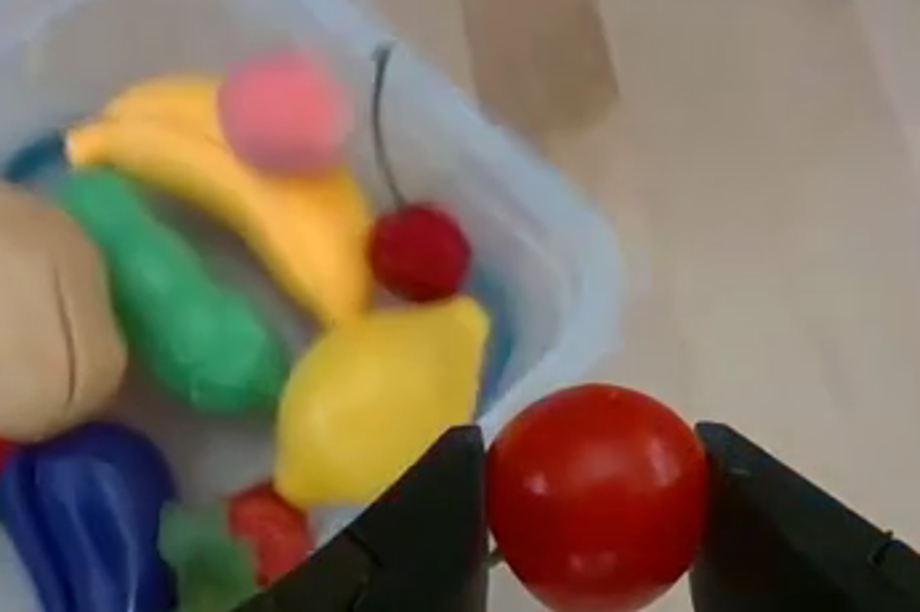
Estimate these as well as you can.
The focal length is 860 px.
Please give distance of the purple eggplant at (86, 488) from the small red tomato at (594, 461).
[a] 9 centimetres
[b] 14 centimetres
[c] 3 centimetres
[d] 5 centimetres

b

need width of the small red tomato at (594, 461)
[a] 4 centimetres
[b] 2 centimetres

b

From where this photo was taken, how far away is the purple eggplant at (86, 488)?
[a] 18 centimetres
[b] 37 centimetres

a

